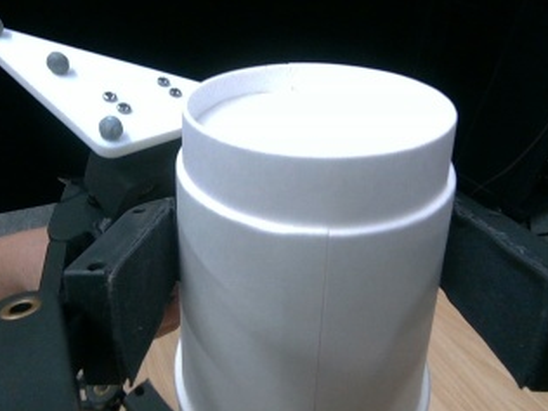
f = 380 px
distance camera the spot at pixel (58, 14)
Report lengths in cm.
Around 95.2 cm.
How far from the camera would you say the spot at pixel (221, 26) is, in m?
About 1.129 m.
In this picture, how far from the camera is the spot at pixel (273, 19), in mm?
Close to 1178 mm.
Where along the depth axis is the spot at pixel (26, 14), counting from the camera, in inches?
Close to 36.7 in.
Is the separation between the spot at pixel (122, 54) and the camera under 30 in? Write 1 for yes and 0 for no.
0
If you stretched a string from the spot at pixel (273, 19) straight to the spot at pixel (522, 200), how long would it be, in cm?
I get 116.6 cm.
